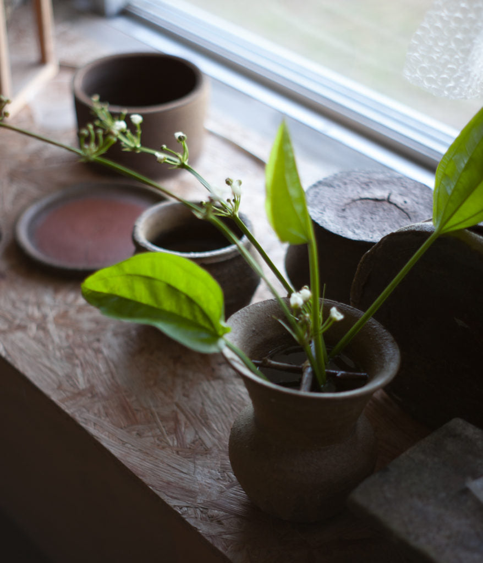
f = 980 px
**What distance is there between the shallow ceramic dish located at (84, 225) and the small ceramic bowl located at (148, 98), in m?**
0.191 m

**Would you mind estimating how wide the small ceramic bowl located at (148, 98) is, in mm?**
141 mm

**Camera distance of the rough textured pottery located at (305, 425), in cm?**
59.3 cm

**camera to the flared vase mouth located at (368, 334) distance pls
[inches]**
24.5 in

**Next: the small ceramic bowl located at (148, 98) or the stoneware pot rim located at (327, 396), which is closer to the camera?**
the stoneware pot rim

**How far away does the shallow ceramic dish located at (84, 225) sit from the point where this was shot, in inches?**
36.4 in

